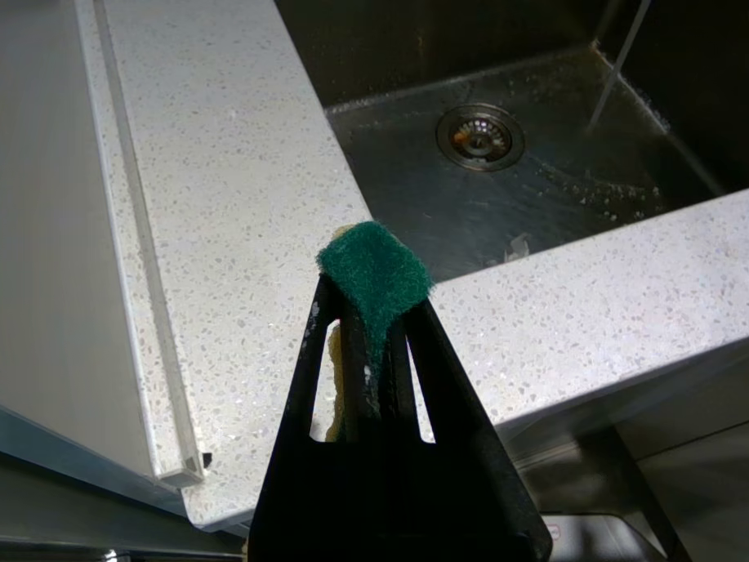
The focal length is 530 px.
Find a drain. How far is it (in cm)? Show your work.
Position in the image: (478, 129)
Edge pixels: (437, 138), (523, 138)
Apparent span = 523 - 437 = 86 px
Real span ~ 11.6 cm
Depth = focal length * real span / apparent span = 530 * 11.6 / 86 = 71.5 cm
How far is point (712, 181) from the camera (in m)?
0.67
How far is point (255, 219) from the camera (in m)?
0.38
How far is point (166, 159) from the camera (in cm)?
41.6
